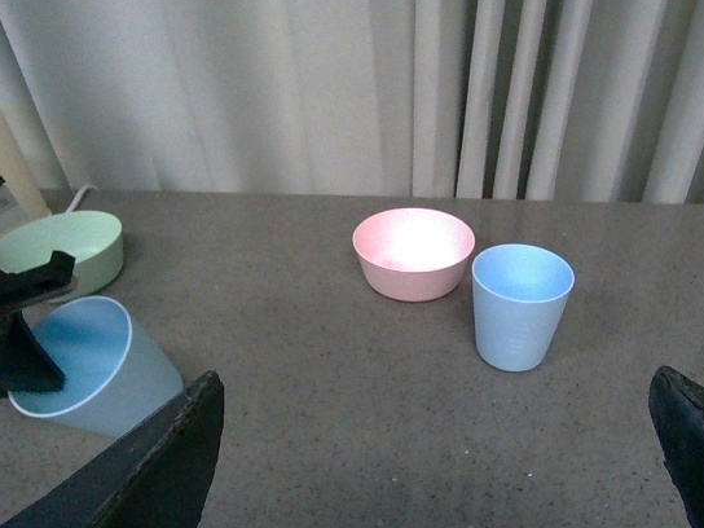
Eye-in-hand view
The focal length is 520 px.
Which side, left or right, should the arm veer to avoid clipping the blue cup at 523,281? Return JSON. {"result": "left"}
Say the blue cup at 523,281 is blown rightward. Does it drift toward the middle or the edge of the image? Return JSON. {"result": "the edge"}
